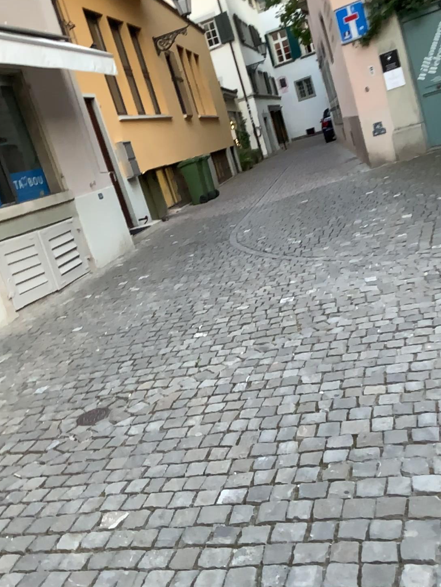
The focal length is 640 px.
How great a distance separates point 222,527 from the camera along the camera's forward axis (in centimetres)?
230

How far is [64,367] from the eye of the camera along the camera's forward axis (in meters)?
4.55

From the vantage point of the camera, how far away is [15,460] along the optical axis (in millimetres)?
3327

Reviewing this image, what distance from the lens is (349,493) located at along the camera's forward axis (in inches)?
89.2

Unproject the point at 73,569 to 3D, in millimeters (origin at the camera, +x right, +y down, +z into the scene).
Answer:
(-508, 958, 2290)

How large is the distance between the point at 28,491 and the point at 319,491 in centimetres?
138

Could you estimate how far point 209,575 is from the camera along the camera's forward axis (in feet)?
6.77

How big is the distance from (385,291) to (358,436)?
183cm

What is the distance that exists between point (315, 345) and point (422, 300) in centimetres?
77

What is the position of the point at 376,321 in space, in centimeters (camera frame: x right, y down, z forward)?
(92, 17, 379)

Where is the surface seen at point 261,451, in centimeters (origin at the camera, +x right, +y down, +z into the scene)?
(17, 66, 273)

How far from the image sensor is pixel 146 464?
9.48 ft

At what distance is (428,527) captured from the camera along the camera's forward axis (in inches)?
78.6

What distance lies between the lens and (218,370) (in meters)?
3.72

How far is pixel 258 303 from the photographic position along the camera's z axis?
475 centimetres

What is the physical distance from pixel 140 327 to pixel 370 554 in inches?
127

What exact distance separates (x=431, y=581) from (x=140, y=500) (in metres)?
1.22
